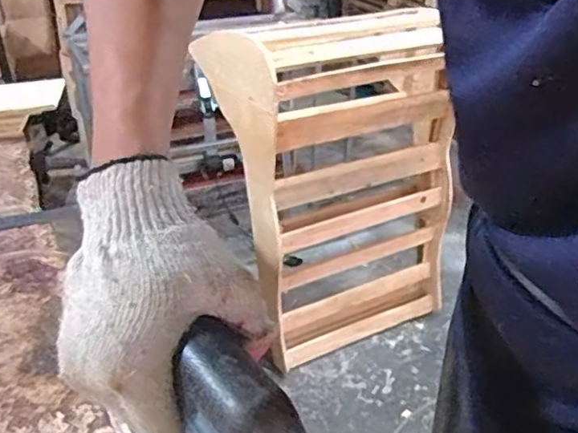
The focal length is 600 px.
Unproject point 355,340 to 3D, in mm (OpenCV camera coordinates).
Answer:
(184, 345, 1644)

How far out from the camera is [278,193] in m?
1.361

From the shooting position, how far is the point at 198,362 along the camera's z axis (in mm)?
269

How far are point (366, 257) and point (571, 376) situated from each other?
1.261 meters

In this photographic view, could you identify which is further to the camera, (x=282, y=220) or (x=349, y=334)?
(x=349, y=334)

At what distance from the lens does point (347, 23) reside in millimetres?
1383

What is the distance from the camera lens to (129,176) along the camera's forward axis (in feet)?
1.017

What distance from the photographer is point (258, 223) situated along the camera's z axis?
1.339 m

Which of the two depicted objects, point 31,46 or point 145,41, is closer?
point 145,41

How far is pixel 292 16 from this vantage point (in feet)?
6.450

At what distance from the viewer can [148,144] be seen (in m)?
0.322

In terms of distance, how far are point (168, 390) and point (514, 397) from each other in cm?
24.0

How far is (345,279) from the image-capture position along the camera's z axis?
1815mm

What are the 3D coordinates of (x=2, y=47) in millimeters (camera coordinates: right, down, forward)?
(-1051, -621, 2232)

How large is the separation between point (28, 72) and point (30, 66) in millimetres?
39

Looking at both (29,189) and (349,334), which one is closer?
(29,189)

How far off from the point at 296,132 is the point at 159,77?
968 millimetres

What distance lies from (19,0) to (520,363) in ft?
8.186

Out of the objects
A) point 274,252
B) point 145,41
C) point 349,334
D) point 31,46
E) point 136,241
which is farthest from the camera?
point 31,46

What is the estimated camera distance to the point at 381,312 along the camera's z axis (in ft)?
5.435

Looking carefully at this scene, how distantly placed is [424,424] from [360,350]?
0.288 m

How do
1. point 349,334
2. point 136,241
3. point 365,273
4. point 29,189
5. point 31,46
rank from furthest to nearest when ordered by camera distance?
point 31,46 → point 365,273 → point 349,334 → point 29,189 → point 136,241

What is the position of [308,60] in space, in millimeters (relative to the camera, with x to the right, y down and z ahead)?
(42, -329, 1260)
